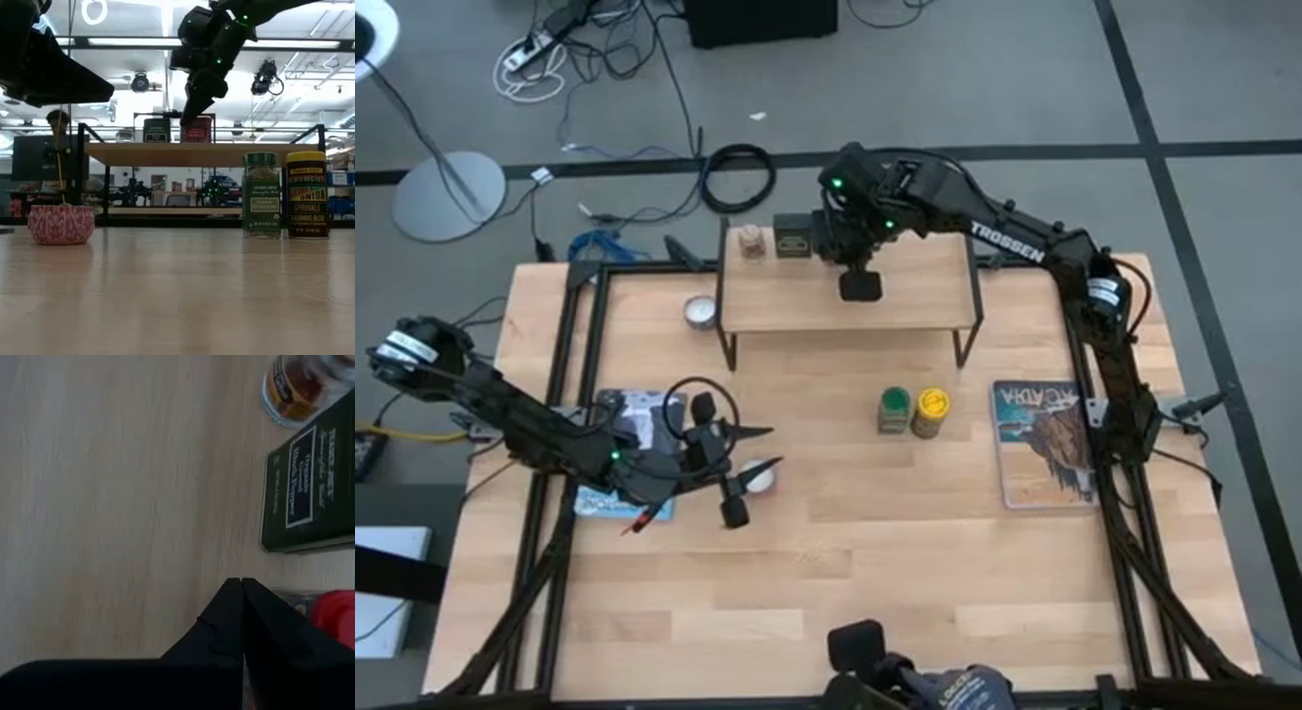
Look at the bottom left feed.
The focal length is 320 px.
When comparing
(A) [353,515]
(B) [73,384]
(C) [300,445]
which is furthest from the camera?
(B) [73,384]

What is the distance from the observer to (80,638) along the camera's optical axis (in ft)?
0.49

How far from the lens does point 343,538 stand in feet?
0.38

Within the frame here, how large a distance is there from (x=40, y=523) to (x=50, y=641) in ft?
0.17

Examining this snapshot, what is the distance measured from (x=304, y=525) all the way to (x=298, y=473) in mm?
26

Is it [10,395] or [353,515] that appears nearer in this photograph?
[353,515]

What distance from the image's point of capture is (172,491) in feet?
0.55

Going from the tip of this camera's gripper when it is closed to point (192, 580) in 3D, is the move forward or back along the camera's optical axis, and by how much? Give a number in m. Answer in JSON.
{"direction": "forward", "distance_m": 0.055}

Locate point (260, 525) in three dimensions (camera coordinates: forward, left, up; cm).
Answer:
(17.3, -4.6, 0.4)

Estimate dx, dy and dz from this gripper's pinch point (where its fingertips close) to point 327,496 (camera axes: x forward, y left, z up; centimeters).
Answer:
(1.2, -3.6, 3.3)

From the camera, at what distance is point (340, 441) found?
114 millimetres

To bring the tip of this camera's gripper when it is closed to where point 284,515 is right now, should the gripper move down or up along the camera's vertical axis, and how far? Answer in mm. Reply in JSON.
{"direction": "up", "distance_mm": 27}

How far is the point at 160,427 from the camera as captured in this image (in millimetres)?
170

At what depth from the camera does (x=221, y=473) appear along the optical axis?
0.17m

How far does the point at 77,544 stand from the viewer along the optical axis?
0.15m

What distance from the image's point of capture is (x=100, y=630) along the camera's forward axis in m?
0.15

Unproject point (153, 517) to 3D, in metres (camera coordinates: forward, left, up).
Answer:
(0.163, 0.012, 0.008)

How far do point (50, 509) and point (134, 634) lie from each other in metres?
0.07

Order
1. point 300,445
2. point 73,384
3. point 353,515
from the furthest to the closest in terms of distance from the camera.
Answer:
1. point 73,384
2. point 300,445
3. point 353,515

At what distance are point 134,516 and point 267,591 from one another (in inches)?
3.58

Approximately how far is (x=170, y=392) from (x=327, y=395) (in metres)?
0.08

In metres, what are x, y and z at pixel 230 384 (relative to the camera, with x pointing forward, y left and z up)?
(0.181, -0.031, 0.085)

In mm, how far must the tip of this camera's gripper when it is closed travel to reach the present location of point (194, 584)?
57

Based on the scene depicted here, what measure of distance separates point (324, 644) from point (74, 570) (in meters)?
0.12

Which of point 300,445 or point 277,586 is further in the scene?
point 277,586

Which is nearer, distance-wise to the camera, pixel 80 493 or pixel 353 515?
pixel 353 515

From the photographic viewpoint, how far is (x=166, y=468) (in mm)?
168
